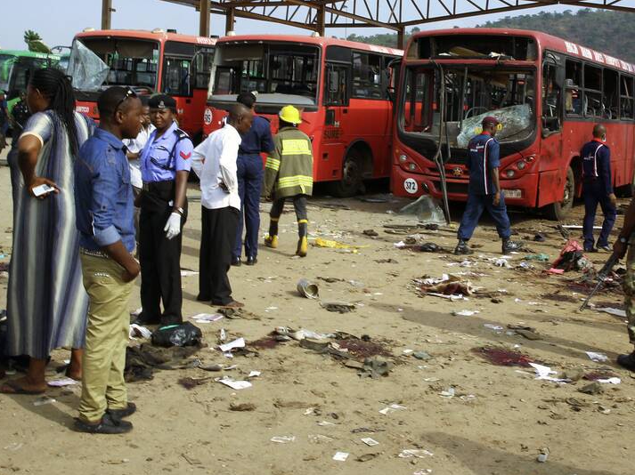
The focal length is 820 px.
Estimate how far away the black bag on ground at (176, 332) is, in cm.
553.9
